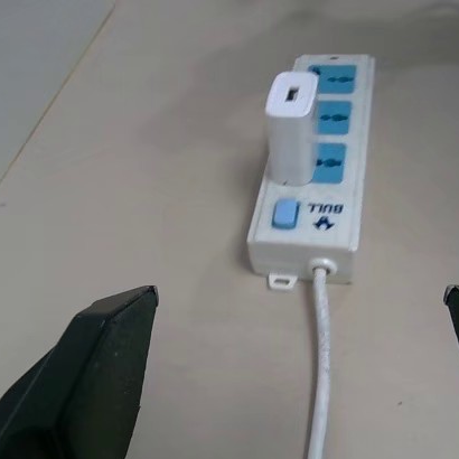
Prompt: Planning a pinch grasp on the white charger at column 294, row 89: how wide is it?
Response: My estimate is 22 mm.

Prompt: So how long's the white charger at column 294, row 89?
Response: around 56 mm

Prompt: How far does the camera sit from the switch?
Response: Approximately 229 mm.

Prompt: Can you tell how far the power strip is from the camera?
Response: It's about 226 mm away.

